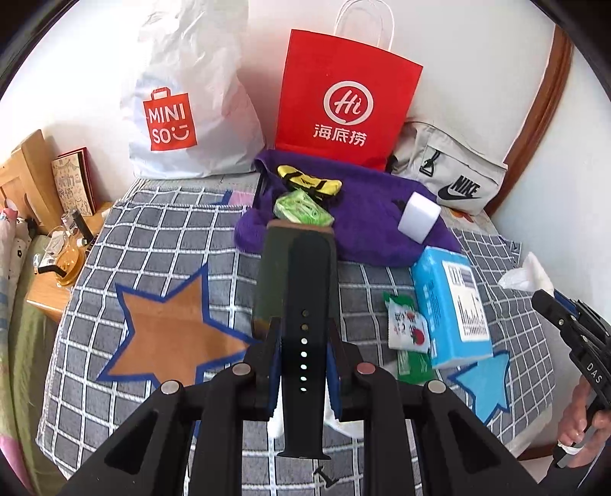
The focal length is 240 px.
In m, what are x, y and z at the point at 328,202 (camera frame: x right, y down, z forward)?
(0.042, -0.099, 0.361)

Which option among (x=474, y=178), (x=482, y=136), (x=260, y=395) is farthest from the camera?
(x=482, y=136)

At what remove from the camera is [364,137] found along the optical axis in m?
0.38

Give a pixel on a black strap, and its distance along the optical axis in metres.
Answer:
(305,305), 0.100 metres

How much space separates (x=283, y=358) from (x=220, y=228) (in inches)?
10.09

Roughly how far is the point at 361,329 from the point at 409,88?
1.308ft

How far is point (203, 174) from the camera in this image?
0.35 m

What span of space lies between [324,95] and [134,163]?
368 millimetres

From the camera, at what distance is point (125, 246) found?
266mm

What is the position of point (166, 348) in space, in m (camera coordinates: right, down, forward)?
(-0.144, 0.088, 0.208)

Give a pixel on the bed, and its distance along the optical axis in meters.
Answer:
[161,243], 0.282 meters

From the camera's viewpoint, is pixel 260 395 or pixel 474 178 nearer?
pixel 260 395

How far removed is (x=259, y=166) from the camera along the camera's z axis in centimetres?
37.9

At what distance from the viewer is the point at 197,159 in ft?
1.04

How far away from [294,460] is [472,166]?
2.032 ft

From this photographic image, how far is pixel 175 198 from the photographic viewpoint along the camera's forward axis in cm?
33.0

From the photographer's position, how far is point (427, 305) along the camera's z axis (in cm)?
27.4

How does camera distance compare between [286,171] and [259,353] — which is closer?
[259,353]

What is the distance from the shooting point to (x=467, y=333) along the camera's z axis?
0.22m
